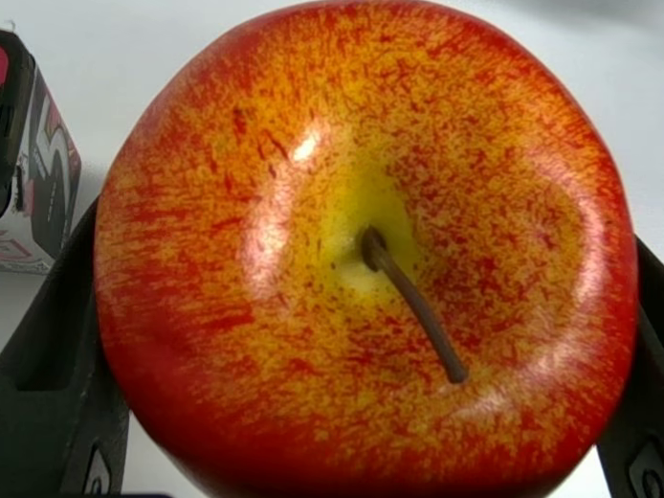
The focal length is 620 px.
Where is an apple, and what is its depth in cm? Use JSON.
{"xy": [365, 117], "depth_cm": 7.5}
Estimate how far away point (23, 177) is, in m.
0.133
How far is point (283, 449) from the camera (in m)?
0.070
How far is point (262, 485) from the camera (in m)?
0.070
